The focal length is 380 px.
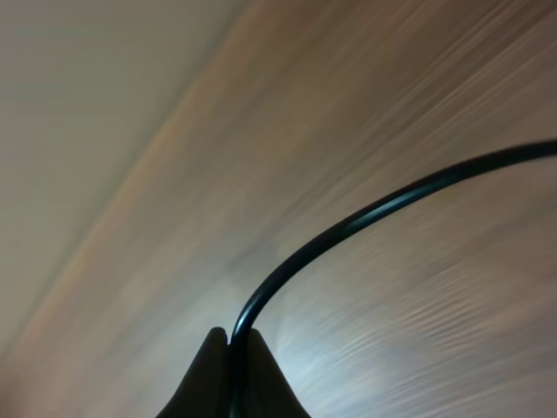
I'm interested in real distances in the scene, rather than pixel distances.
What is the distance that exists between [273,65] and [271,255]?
0.185 metres

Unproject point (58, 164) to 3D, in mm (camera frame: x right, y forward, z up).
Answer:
(-303, 491, 61)

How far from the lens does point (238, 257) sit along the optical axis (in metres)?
0.377

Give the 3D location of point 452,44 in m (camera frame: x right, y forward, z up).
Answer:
(0.120, 0.276, 0.115)

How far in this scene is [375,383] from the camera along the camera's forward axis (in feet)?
0.932

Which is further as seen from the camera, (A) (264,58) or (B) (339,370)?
(A) (264,58)

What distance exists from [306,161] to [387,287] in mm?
124

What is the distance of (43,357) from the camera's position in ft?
2.085

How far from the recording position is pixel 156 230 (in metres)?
0.465

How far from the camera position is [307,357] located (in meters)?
0.320

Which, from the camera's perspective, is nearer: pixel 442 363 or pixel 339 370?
pixel 442 363

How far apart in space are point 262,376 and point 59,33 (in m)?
0.426

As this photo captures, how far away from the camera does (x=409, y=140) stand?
0.288 metres

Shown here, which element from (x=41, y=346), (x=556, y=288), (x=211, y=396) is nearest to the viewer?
(x=211, y=396)

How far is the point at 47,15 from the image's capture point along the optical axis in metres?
0.346

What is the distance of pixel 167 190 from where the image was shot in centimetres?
45.9

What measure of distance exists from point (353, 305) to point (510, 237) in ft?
0.376

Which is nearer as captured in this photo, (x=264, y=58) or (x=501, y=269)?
(x=501, y=269)

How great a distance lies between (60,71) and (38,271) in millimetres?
398

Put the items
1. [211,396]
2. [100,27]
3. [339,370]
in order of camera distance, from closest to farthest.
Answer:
[211,396]
[339,370]
[100,27]

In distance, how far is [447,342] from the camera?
0.259m

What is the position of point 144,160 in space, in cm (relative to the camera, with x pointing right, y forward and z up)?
(-18.1, 49.8, 6.6)

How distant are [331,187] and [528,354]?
0.549 ft
